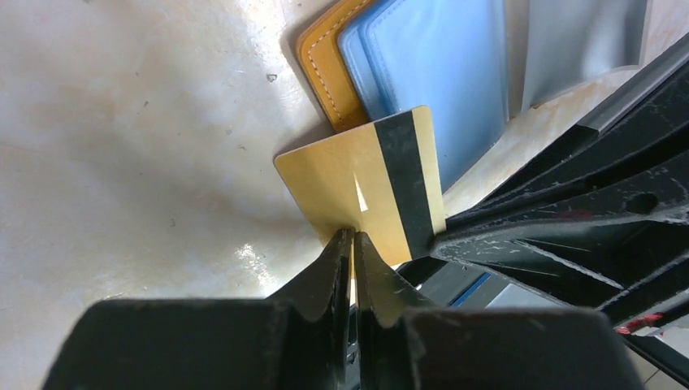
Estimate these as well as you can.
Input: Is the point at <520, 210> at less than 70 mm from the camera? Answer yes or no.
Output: No
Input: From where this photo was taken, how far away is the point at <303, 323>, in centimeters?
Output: 4.0
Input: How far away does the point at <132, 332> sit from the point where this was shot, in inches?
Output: 1.2
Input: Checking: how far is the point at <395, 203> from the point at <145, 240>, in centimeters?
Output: 8.8
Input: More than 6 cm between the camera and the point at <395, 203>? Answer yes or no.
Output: Yes
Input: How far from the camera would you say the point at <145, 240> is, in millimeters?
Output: 102
